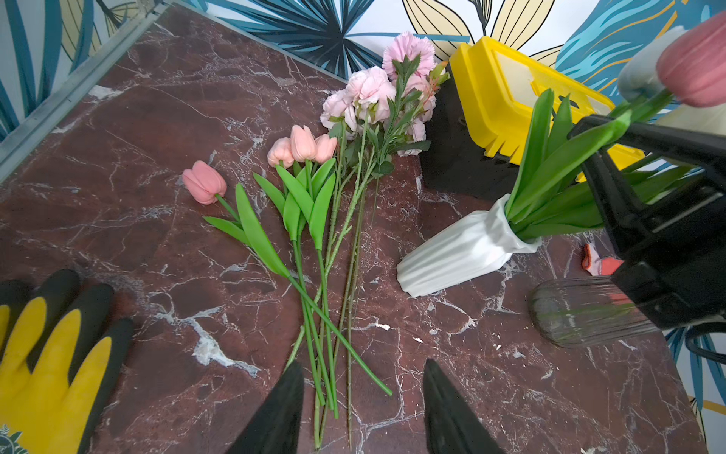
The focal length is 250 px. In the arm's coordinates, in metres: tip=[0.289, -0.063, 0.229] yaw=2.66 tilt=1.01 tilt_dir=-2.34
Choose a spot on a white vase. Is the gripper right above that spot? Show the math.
White vase: pixel (463, 251)
Spot straight below the gripper: (278, 368)
Error right in the picture ≈ 0.144 m
Error up in the picture ≈ 0.097 m
Picture right, in the arm's axes = (cos(yaw), sin(yaw)) = (cos(2.66), sin(2.66)) = (-0.886, 0.463)
Picture up, in the arm's axes = (-sin(yaw), cos(yaw)) = (-0.463, -0.886)
Move = error right × picture right + error up × picture up = 0.144 × (-0.886, 0.463) + 0.097 × (-0.463, -0.886) = (-0.172, -0.019) m
New position = tip + move = (0.289, -0.063) + (-0.172, -0.019) = (0.117, -0.082) m
Distance to move = √((-0.172)² + (-0.019)²) = 0.173 m
Lined up (within 0.02 m)? 0.173 ≥ 0.02, so no
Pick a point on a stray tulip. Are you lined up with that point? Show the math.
Stray tulip: pixel (204, 187)
Spot straight below the gripper: (278, 368)
Error right in the picture ≈ -0.110 m
Error up in the picture ≈ 0.170 m
Picture right, in the arm's axes = (cos(yaw), sin(yaw)) = (cos(2.66), sin(2.66)) = (-0.886, 0.463)
Picture up, in the arm's axes = (-sin(yaw), cos(yaw)) = (-0.463, -0.886)
Move = error right × picture right + error up × picture up = -0.110 × (-0.886, 0.463) + 0.170 × (-0.463, -0.886) = (0.019, -0.202) m
New position = tip + move = (0.289, -0.063) + (0.019, -0.202) = (0.308, -0.265) m
Distance to move = √(0.019² + (-0.202)²) = 0.203 m
Lined up (within 0.02 m)? 0.203 ≥ 0.02, so no
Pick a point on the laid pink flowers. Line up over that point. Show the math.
Laid pink flowers: pixel (307, 145)
Spot straight below the gripper: (278, 368)
Error right in the picture ≈ -0.008 m (measured in the arm's xy plane; from this camera angle, the point appears right of the landing spot)
Error up in the picture ≈ 0.248 m
Picture right, in the arm's axes = (cos(yaw), sin(yaw)) = (cos(2.66), sin(2.66)) = (-0.886, 0.463)
Picture up, in the arm's axes = (-sin(yaw), cos(yaw)) = (-0.463, -0.886)
Move = error right × picture right + error up × picture up = -0.008 × (-0.886, 0.463) + 0.248 × (-0.463, -0.886) = (-0.108, -0.223) m
New position = tip + move = (0.289, -0.063) + (-0.108, -0.223) = (0.181, -0.286) m
Distance to move = √((-0.108)² + (-0.223)²) = 0.248 m
Lined up to begin with (within 0.02 m)? 0.248 ≥ 0.02, so no
